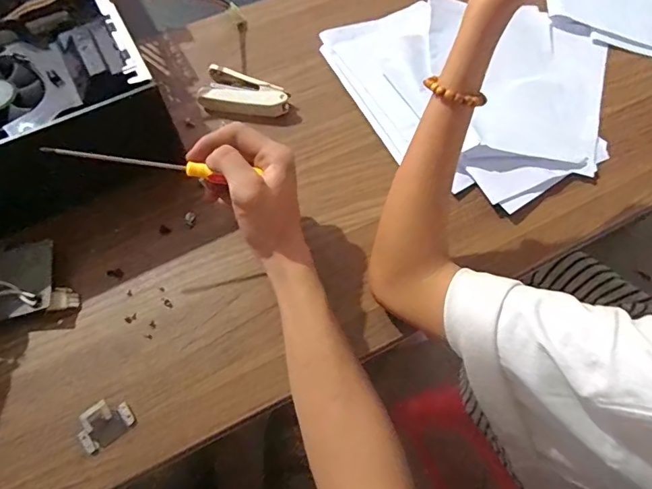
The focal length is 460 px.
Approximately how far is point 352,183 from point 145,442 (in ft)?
0.950

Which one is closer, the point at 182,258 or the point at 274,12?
the point at 182,258

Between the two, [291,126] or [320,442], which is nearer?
[320,442]

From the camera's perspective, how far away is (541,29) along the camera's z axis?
52.5cm

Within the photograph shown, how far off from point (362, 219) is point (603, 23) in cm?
38.9

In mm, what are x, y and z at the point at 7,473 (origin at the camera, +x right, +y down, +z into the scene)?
(-243, 175, 348)

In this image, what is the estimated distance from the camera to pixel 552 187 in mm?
444

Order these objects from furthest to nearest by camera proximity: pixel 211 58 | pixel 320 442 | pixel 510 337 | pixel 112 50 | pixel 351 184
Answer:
pixel 211 58 → pixel 351 184 → pixel 112 50 → pixel 320 442 → pixel 510 337

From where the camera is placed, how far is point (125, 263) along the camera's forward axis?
0.415 m

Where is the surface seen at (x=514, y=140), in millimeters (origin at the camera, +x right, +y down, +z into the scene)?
(188, -103, 452)

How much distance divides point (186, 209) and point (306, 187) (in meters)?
0.115

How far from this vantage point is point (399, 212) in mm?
340

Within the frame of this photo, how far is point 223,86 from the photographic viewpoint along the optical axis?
474 mm

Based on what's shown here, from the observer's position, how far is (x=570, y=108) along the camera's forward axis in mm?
485

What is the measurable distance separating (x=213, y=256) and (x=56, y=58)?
221 millimetres

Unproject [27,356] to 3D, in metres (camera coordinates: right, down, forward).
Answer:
(-0.250, 0.094, 0.381)

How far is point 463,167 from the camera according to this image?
0.443m

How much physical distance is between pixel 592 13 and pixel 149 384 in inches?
24.63

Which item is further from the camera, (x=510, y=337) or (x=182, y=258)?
(x=182, y=258)

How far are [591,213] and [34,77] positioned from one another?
52.9 centimetres

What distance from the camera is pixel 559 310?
0.282 meters

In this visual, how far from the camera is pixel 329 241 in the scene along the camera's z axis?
420mm

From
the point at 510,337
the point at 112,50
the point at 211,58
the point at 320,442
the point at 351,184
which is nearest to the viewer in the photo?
the point at 510,337
